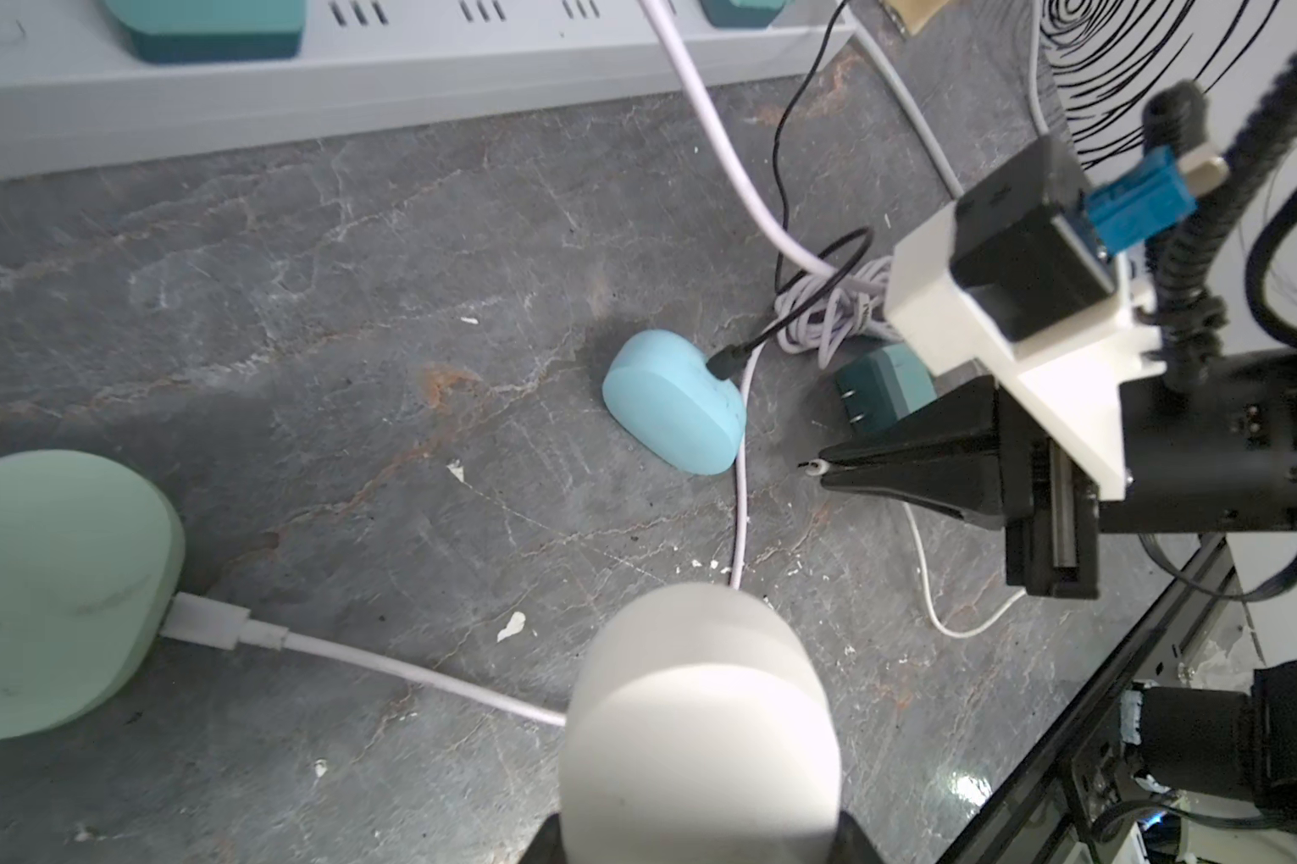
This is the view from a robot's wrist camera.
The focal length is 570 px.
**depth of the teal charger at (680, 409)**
The camera is 0.211 metres from the teal charger at (680, 409).

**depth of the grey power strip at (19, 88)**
The camera is 0.131 metres from the grey power strip at (19, 88).

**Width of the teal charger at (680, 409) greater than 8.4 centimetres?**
No

